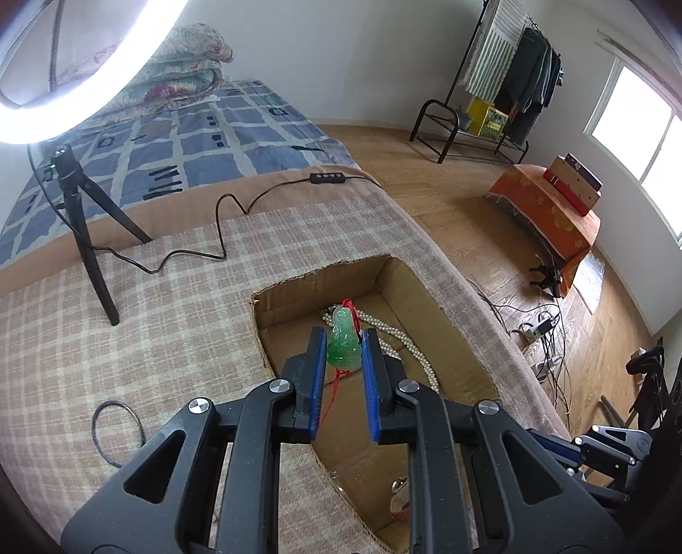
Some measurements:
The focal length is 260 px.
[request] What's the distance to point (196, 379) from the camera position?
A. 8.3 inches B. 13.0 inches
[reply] A
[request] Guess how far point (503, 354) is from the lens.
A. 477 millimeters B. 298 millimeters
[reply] B
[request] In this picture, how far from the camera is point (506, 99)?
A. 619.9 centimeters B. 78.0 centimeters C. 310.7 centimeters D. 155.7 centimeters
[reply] D
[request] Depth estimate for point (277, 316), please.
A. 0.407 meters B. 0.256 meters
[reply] B
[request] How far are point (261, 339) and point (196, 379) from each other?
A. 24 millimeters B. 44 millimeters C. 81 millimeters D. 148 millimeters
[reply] C
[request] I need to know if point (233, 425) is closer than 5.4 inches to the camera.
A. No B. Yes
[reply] B
